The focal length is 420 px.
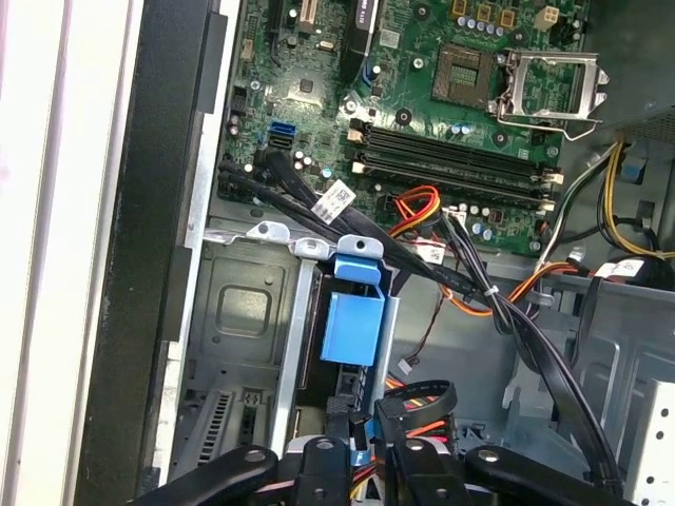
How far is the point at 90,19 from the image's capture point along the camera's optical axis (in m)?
0.28

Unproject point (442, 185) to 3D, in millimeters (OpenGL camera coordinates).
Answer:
(71, 48, -276)

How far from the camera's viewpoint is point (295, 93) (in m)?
0.28

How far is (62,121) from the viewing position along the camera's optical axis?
284mm

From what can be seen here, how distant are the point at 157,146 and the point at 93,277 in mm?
208

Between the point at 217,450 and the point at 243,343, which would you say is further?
the point at 243,343

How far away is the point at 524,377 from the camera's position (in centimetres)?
27.5

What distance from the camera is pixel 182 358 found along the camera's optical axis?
0.462 feet

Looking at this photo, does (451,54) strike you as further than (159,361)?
Yes

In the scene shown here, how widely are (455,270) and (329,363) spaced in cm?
13.1

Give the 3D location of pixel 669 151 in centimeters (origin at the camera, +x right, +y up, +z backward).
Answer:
(26.9, 8.6, -33.3)

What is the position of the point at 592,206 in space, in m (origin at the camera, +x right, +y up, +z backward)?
(0.204, 0.041, -0.329)

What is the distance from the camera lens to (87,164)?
0.946 feet

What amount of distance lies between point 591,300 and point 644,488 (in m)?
0.10

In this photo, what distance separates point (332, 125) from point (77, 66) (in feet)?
0.59

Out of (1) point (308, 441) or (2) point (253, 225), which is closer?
(1) point (308, 441)

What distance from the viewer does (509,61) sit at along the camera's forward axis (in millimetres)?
299

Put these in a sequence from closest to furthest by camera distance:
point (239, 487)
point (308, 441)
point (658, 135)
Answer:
point (239, 487) < point (308, 441) < point (658, 135)

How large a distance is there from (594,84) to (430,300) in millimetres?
190

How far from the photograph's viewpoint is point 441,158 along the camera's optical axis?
0.966 ft

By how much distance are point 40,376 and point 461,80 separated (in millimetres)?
367

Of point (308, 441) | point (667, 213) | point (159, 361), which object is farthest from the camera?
point (667, 213)

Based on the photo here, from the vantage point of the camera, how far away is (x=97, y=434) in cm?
13.2
